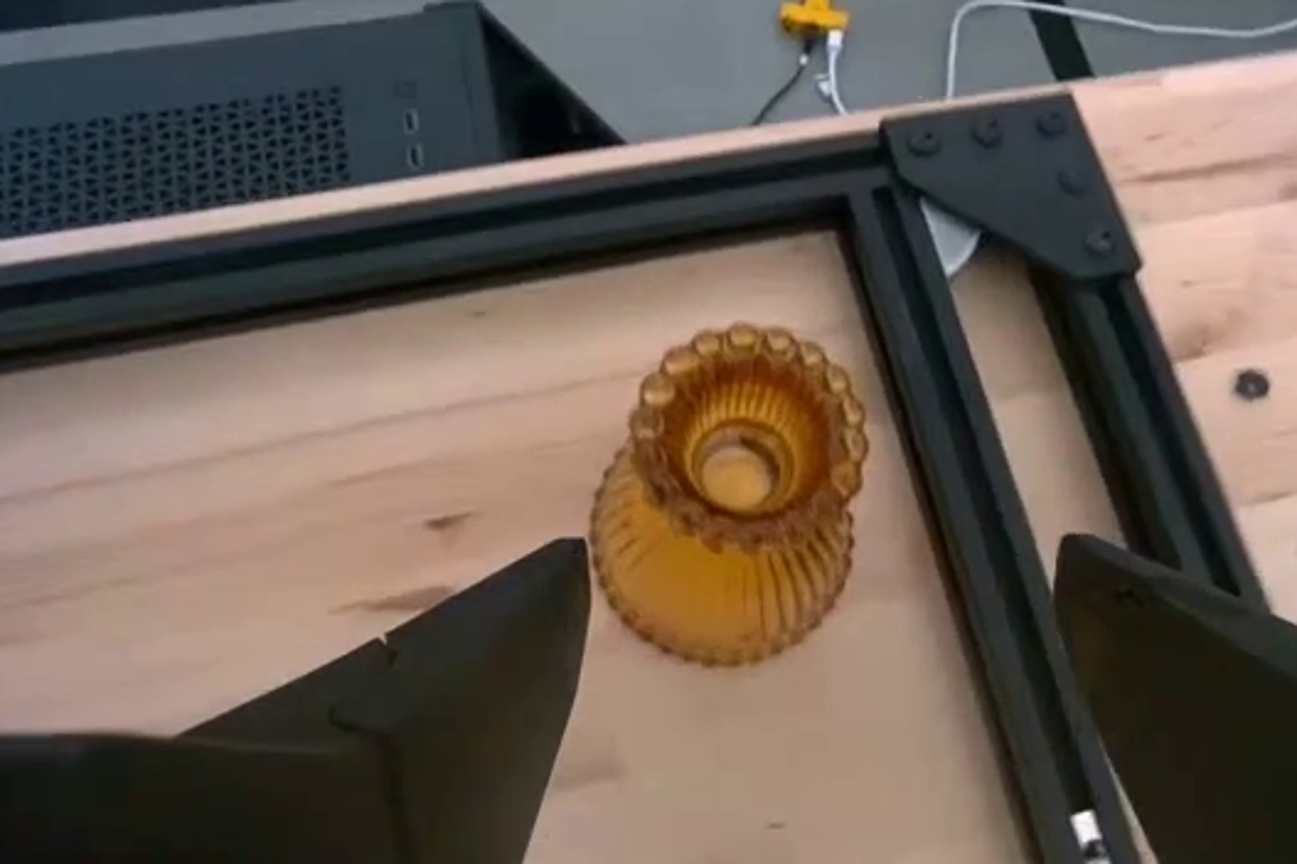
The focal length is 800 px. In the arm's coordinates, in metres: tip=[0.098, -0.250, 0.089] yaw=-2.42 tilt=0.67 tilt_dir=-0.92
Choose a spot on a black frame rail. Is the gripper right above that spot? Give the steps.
Black frame rail: pixel (958, 513)
Spot straight below the gripper: (781, 615)
Gap right in the picture ≈ 0.046 m
Gap up in the picture ≈ 0.026 m
Picture right, in the arm's axes = (cos(yaw), sin(yaw)) = (cos(-2.42), sin(-2.42)) = (-0.751, -0.661)
Picture up, in the arm's axes = (-sin(yaw), cos(yaw)) = (0.661, -0.751)
Move = gap right · picture right + gap up · picture up = 0.046 · (-0.751, -0.661) + 0.026 · (0.661, -0.751) = (-0.017, -0.050) m
Target = tip + move = (0.098, -0.250) + (-0.017, -0.050) = (0.081, -0.300) m
Distance to move = √((-0.017)² + (-0.050)²) = 0.053 m
Lined up (within 0.02 m)? 0.053 ≥ 0.02, so no
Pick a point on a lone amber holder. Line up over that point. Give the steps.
Lone amber holder: pixel (724, 498)
Spot straight below the gripper: (781, 615)
Gap right in the picture ≈ -0.014 m
Gap up in the picture ≈ 0.015 m
Picture right, in the arm's axes = (cos(yaw), sin(yaw)) = (cos(-2.42), sin(-2.42)) = (-0.751, -0.661)
Picture up, in the arm's axes = (-sin(yaw), cos(yaw)) = (0.661, -0.751)
Move = gap right · picture right + gap up · picture up = -0.014 · (-0.751, -0.661) + 0.015 · (0.661, -0.751) = (0.020, -0.002) m
Target = tip + move = (0.098, -0.250) + (0.020, -0.002) = (0.118, -0.252) m
Distance to move = √(0.020² + (-0.002)²) = 0.02010 m
Lined up already (within 0.02 m)? 0.02010 ≥ 0.02, so no
